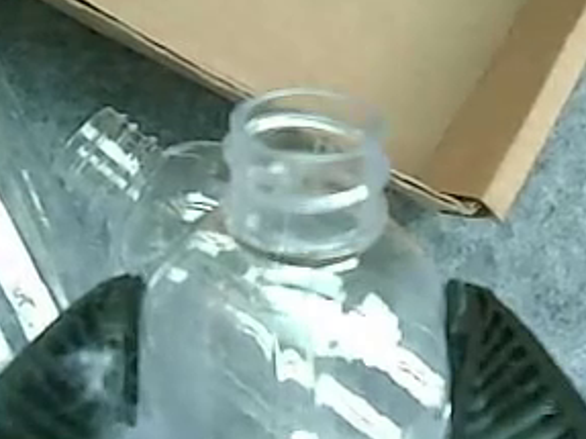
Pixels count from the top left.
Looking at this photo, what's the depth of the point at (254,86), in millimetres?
about 209 millimetres
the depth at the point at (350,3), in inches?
about 8.3 inches
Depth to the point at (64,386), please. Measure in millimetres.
about 104 millimetres
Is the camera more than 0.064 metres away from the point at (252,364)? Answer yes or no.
yes
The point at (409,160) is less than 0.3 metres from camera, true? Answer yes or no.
yes
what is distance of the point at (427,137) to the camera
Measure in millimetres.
about 212 millimetres
